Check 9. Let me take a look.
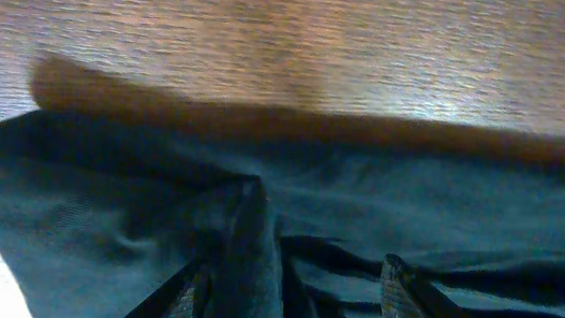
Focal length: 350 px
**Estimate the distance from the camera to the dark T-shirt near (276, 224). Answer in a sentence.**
The camera is separated from the dark T-shirt near (276, 224) by 12.3 cm.

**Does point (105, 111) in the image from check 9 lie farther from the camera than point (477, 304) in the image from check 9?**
no

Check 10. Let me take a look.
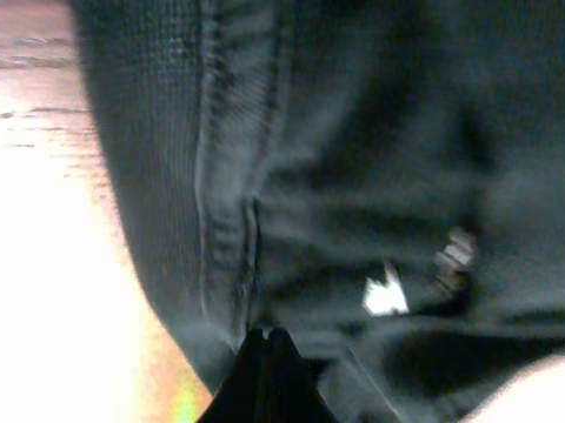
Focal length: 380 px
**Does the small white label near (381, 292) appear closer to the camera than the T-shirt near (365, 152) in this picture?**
no

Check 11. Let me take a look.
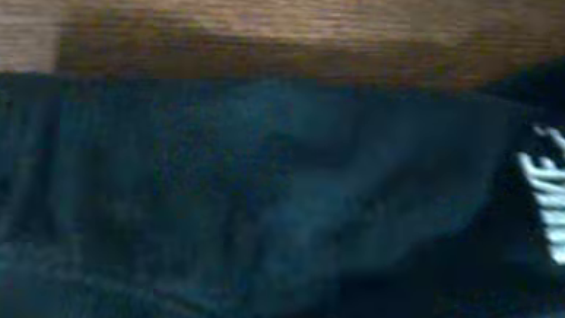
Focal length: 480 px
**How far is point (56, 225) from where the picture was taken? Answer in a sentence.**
The estimated depth of point (56, 225) from the camera is 10.4 cm.

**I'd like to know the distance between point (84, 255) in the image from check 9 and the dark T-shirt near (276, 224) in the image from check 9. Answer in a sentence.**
Measured in 3D, the distance from point (84, 255) in the image from check 9 to the dark T-shirt near (276, 224) in the image from check 9 is 6.0 cm.

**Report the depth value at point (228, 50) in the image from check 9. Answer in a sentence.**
The image puts point (228, 50) in the image from check 9 at a depth of 9.8 cm.

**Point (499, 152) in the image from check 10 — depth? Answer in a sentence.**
From the lens, point (499, 152) in the image from check 10 is about 9.6 cm away.

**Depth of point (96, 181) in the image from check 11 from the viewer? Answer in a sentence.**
The image puts point (96, 181) in the image from check 11 at a depth of 10.5 cm.

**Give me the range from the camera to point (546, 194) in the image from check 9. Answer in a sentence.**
Seen from the camera, point (546, 194) in the image from check 9 lies at a depth of 11.5 cm.

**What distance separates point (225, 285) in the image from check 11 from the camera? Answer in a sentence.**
The range from the camera to point (225, 285) in the image from check 11 is 11.3 cm.

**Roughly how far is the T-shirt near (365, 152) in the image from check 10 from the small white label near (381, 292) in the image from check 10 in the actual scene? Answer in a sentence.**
The T-shirt near (365, 152) in the image from check 10 and the small white label near (381, 292) in the image from check 10 sit about 5.3 cm from each other.

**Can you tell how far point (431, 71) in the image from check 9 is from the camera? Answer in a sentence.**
The scene depth at point (431, 71) in the image from check 9 is 9.9 cm.

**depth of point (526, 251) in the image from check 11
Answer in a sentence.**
Relative to the camera, point (526, 251) in the image from check 11 sits at a depth of 10.9 cm.

